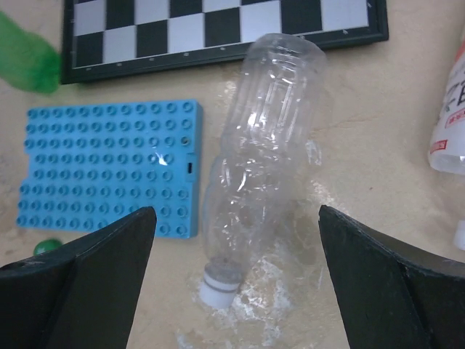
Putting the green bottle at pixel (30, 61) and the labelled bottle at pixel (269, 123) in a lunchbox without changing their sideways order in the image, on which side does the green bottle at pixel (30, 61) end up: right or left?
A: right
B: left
B
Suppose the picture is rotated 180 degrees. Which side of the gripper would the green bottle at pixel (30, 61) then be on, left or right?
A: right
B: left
A
